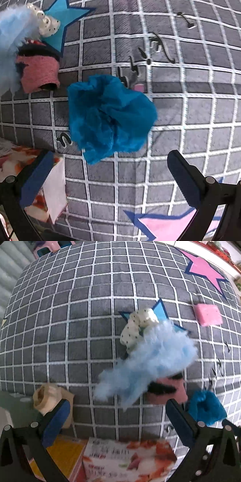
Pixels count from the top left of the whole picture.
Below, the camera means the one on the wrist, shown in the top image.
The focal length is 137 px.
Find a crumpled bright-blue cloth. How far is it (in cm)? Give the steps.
Position in the image: (108, 116)
Edge pixels: (98, 74), (122, 152)
Size in pixels = sqrt((122 - 98)**2 + (152 - 74)**2) = 82 px
True size ~ 7.9 cm
Depth = focal length * true size / size in pixels = 137 * 7.9 / 82 = 13.2 cm
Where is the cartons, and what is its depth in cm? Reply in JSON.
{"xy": [3, 165], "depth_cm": 12.2}
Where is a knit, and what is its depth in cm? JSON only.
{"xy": [39, 70], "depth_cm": 12.6}
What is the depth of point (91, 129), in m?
0.127
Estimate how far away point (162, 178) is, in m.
0.153
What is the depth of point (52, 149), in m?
0.175
